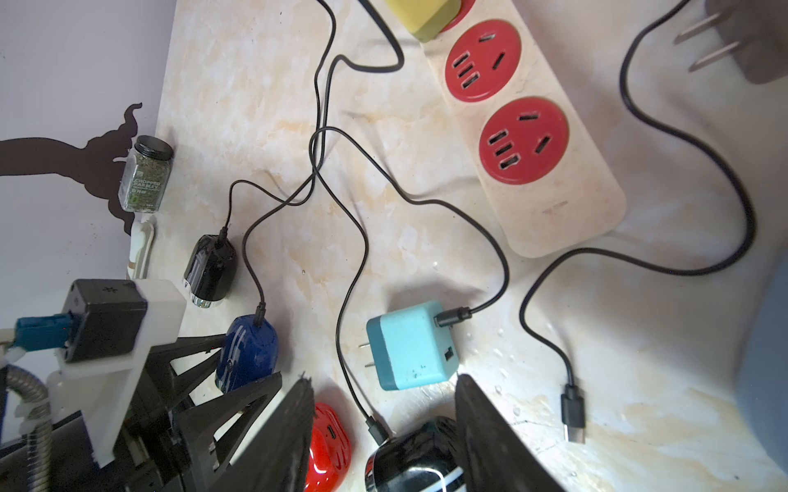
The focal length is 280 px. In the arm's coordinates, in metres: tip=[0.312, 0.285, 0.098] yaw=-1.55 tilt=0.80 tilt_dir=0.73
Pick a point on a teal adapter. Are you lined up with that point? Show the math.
Teal adapter: at (413, 345)
Spot straight below the gripper: (467, 341)
Offset right in the image ≈ -0.022 m
Offset up in the image ≈ -0.001 m
Image right, in the arm's axes = (cos(yaw), sin(yaw)) = (cos(-1.55), sin(-1.55)) = (0.021, -1.000)
Image up, in the arm's axes = (-sin(yaw), cos(yaw)) = (1.000, 0.021)
Move = offset right * image right + offset up * image up = -0.022 * (0.021, -1.000) + (-0.001) * (1.000, 0.021) = (-0.001, 0.022) m
Target = tip + move = (0.312, 0.285) + (-0.001, 0.022) = (0.311, 0.307) m
Distance to move = sqrt((-0.001)^2 + 0.022^2) = 0.022 m
Lined up (within 0.02 m)? 0.022 >= 0.02, so no
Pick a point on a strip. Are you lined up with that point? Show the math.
Strip: at (554, 204)
Spot straight below the gripper: (467, 341)
Offset right in the image ≈ 0.050 m
Offset up in the image ≈ 0.066 m
Image right, in the arm's axes = (cos(yaw), sin(yaw)) = (cos(-1.55), sin(-1.55)) = (0.021, -1.000)
Image up, in the arm's axes = (-sin(yaw), cos(yaw)) = (1.000, 0.021)
Move = offset right * image right + offset up * image up = 0.050 * (0.021, -1.000) + 0.066 * (1.000, 0.021) = (0.067, -0.049) m
Target = tip + move = (0.312, 0.285) + (0.067, -0.049) = (0.379, 0.236) m
Distance to move = sqrt(0.067^2 + (-0.049)^2) = 0.083 m
Lined up (within 0.02 m)? 0.083 >= 0.02, so no
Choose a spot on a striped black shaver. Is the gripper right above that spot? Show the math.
Striped black shaver: at (410, 469)
Spot straight below the gripper: (467, 341)
Offset right in the image ≈ -0.024 m
Offset up in the image ≈ -0.063 m
Image right, in the arm's axes = (cos(yaw), sin(yaw)) = (cos(-1.55), sin(-1.55)) = (0.021, -1.000)
Image up, in the arm's axes = (-sin(yaw), cos(yaw)) = (1.000, 0.021)
Move = offset right * image right + offset up * image up = -0.024 * (0.021, -1.000) + (-0.063) * (1.000, 0.021) = (-0.064, 0.023) m
Target = tip + move = (0.312, 0.285) + (-0.064, 0.023) = (0.248, 0.308) m
Distance to move = sqrt((-0.064)^2 + 0.023^2) = 0.068 m
Lined up (within 0.02 m)? 0.068 >= 0.02, so no
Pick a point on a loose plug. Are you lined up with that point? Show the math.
Loose plug: at (571, 409)
Spot straight below the gripper: (467, 341)
Offset right in the image ≈ 0.052 m
Offset up in the image ≈ -0.023 m
Image right, in the arm's axes = (cos(yaw), sin(yaw)) = (cos(-1.55), sin(-1.55)) = (0.021, -1.000)
Image up, in the arm's axes = (-sin(yaw), cos(yaw)) = (1.000, 0.021)
Move = offset right * image right + offset up * image up = 0.052 * (0.021, -1.000) + (-0.023) * (1.000, 0.021) = (-0.022, -0.052) m
Target = tip + move = (0.312, 0.285) + (-0.022, -0.052) = (0.290, 0.233) m
Distance to move = sqrt((-0.022)^2 + (-0.052)^2) = 0.056 m
Lined up (within 0.02 m)? 0.056 >= 0.02, so no
